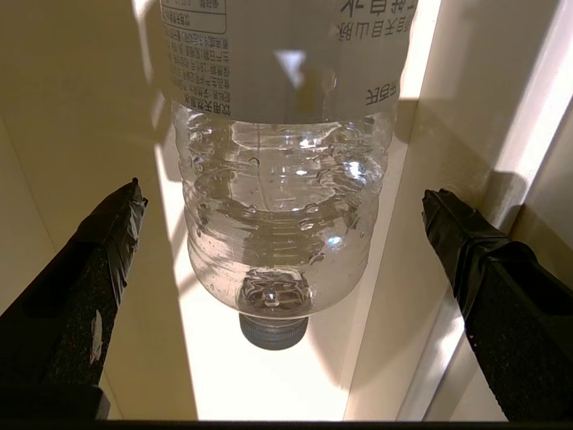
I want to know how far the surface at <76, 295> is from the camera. 7.5 centimeters from the camera.
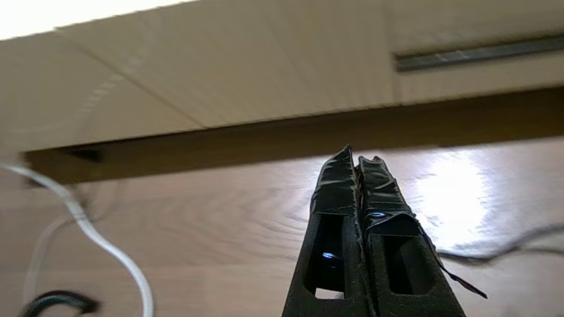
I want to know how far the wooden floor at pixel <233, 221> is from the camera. 78.0 centimeters from the camera.
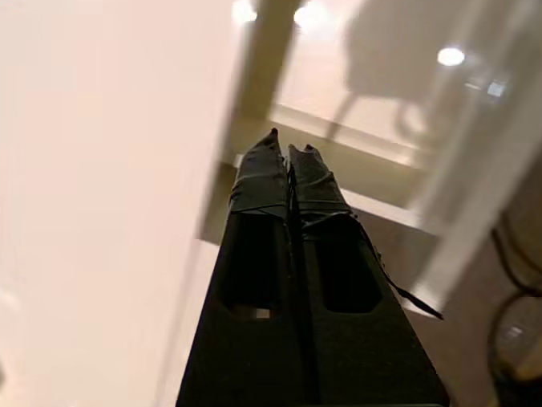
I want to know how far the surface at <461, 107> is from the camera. 37.8 centimeters from the camera.
